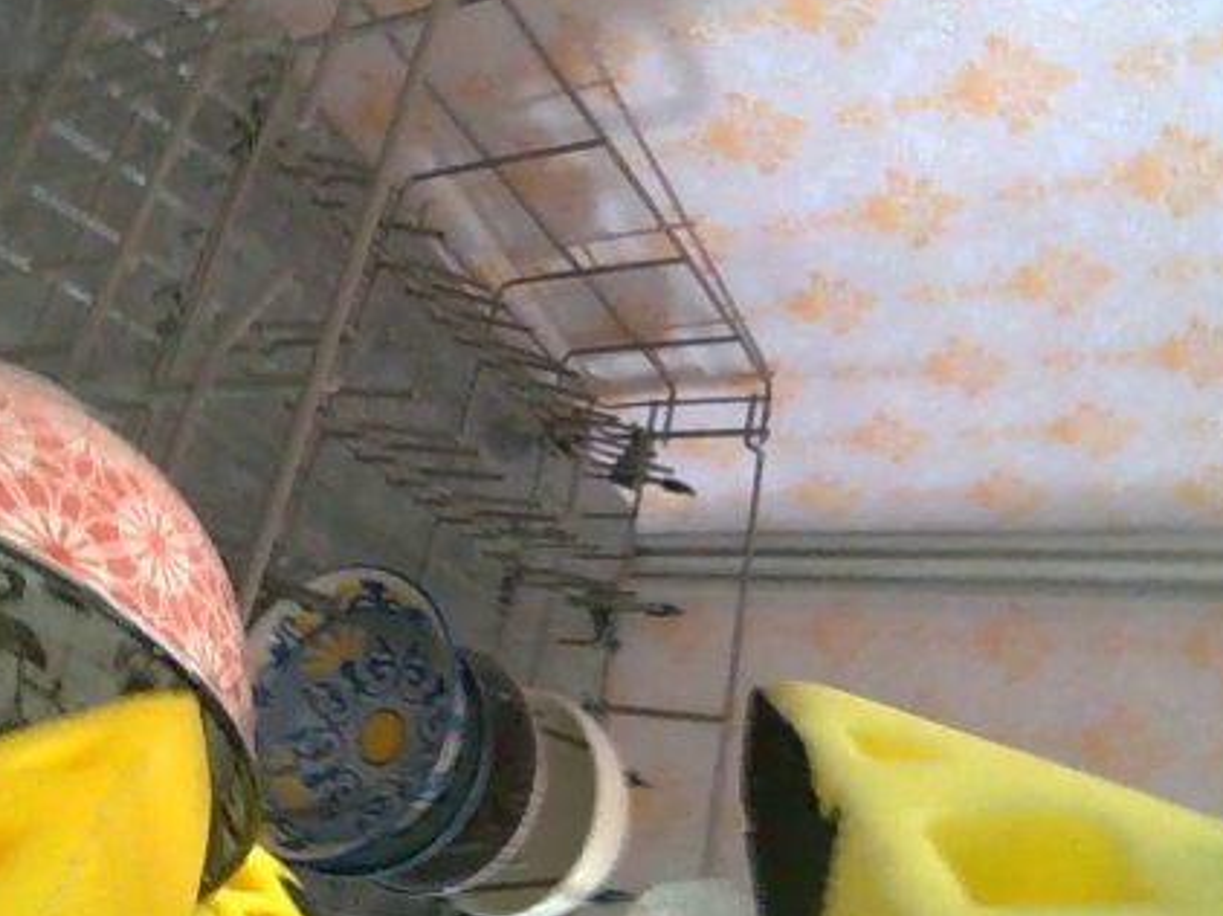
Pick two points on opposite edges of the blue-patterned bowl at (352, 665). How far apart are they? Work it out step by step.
Actual size ~ 11.6 cm
Edge pixels: (346, 569), (373, 843)
Size in pixels = sqrt((373 - 346)**2 + (843 - 569)**2) = 275 px
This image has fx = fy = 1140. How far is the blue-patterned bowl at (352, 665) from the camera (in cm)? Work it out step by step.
Distance = focal length * actual size / size in pixels = 1140 * 11.6 / 275 = 48.1 cm
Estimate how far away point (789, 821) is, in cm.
8.2
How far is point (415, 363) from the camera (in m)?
0.702
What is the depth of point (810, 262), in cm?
65.8
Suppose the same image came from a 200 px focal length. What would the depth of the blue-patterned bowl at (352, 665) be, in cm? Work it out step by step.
Distance = focal length * actual size / size in pixels = 200 * 11.6 / 275 = 8.4 cm
